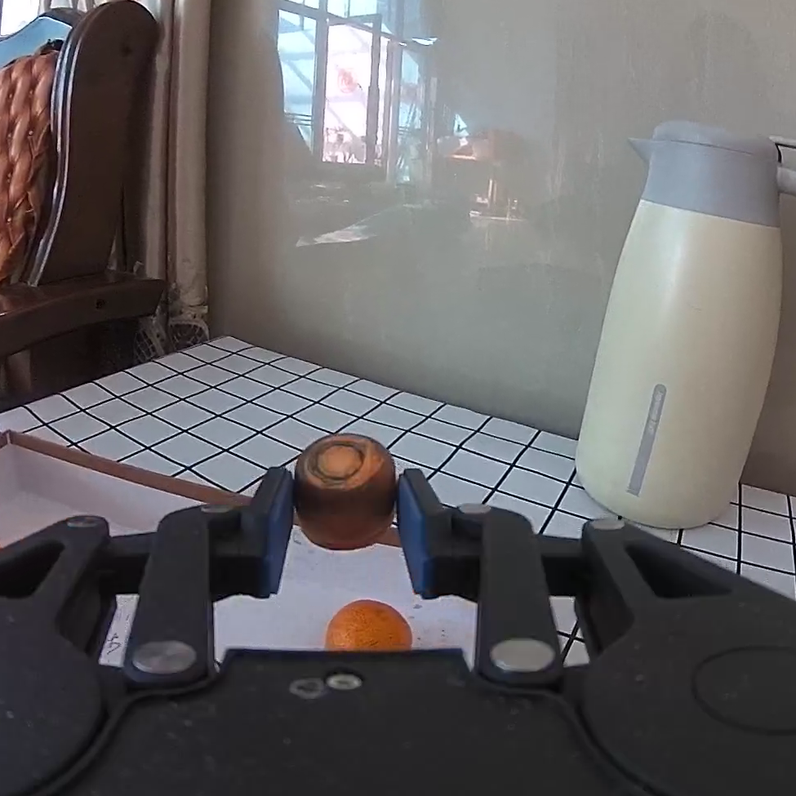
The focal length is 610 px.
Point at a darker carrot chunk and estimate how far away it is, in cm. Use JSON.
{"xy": [346, 500], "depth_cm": 13.0}
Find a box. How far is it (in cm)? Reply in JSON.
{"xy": [41, 488], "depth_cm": 35.5}
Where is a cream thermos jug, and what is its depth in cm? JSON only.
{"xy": [687, 347], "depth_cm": 33.8}
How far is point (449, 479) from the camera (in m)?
0.435
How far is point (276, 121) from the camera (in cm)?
65.2
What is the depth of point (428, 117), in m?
0.554
